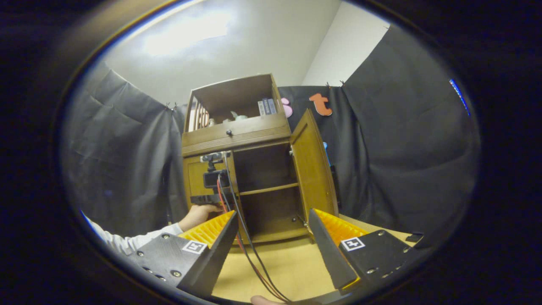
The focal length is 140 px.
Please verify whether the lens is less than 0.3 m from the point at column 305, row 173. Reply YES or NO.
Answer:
NO.
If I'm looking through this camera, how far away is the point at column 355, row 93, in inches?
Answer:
About 38.8 in.
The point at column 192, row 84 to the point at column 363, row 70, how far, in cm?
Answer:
About 249.8 cm.
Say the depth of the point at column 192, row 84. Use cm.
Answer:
About 175.4 cm.
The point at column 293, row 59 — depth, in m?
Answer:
About 1.709 m.
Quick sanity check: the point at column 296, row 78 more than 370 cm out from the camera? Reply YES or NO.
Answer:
NO.
